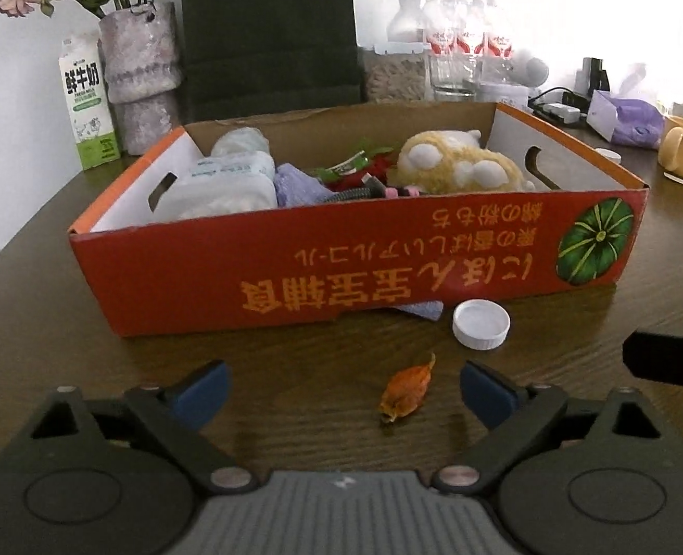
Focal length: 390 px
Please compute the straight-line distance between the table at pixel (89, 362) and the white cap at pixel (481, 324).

224 mm

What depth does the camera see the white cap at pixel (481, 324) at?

That's 190 mm.

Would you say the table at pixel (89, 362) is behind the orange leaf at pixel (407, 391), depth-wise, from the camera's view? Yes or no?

Yes.

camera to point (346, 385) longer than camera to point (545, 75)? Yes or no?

No.

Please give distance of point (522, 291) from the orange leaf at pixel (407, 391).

That's roughly 103 mm.

